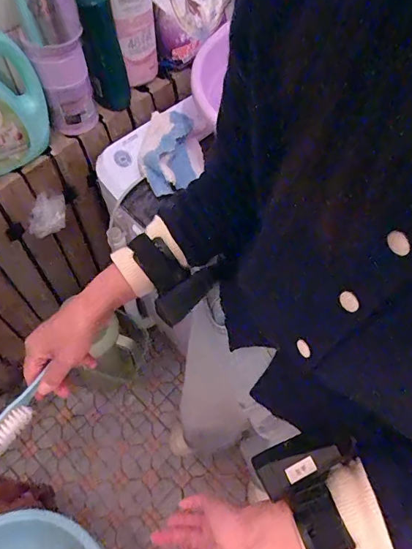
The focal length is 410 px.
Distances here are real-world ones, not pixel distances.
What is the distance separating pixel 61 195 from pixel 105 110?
0.18 meters

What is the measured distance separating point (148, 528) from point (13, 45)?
1.11m

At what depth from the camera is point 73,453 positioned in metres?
1.17

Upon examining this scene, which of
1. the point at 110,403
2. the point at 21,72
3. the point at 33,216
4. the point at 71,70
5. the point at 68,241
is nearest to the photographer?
the point at 21,72

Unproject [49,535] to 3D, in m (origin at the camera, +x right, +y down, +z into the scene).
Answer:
(-0.292, 0.485, 0.784)

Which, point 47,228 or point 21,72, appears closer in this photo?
point 21,72

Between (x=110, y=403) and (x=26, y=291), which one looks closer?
(x=26, y=291)

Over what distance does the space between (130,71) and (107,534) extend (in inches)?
44.57

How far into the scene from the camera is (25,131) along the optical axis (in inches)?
26.14

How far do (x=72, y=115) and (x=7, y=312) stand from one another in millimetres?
406

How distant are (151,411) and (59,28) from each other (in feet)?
3.18

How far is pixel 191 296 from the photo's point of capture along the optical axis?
1.482 feet

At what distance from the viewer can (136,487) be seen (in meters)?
1.13

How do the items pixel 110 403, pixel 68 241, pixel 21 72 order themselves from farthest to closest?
pixel 110 403 → pixel 68 241 → pixel 21 72

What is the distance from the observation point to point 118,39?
73.9cm

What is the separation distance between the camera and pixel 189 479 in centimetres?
114.2

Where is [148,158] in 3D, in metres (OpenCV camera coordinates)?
(-0.109, -0.217, 0.763)

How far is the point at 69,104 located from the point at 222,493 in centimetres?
99.7

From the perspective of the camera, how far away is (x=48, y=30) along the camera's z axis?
0.66m

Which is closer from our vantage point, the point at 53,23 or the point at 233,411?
the point at 53,23

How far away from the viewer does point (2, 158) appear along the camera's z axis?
26.08 inches

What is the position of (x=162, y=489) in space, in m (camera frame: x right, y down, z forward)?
(-0.119, 0.576, 1.129)

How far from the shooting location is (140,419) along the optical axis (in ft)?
3.93
